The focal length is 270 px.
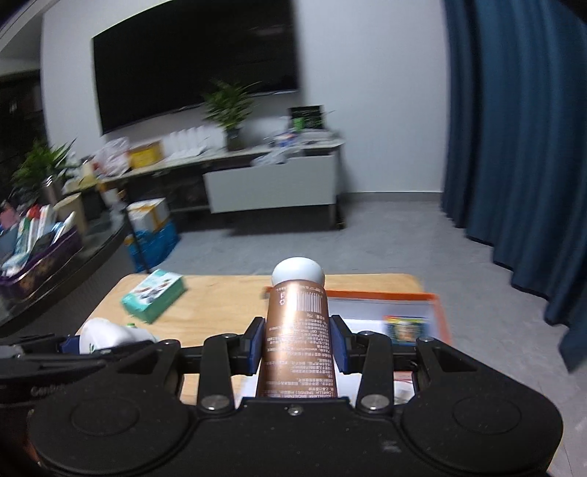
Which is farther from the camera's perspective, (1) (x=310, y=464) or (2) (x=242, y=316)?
(2) (x=242, y=316)

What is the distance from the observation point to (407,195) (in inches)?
65.77

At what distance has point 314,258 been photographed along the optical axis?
48.41 inches

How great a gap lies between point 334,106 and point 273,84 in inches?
14.76

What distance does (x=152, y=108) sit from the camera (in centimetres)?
136.5

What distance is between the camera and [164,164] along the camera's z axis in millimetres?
1368

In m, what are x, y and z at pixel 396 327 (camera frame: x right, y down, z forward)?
(0.124, 0.085, 0.316)

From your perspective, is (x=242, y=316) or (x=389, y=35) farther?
(x=389, y=35)

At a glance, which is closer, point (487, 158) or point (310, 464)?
point (310, 464)

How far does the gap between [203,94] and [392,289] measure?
5.037 feet

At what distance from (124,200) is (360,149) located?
4.771 feet

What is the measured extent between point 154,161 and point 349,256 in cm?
127.2

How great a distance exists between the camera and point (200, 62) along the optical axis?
4.005 feet

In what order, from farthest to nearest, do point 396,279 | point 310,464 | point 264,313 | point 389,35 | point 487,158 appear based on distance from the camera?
point 389,35 → point 487,158 → point 396,279 → point 264,313 → point 310,464

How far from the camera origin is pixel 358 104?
4.533ft

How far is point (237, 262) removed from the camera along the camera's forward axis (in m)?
1.245

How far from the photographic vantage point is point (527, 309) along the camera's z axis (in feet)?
2.590

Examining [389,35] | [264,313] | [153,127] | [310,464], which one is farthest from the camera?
[153,127]

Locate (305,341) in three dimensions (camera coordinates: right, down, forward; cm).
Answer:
(0.4, 3.7, 12.1)

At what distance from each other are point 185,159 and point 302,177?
0.687 m

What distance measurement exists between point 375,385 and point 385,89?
1684 millimetres

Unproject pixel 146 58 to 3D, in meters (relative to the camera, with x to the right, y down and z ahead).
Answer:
(-0.939, -1.262, 1.171)

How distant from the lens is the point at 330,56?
1238 mm
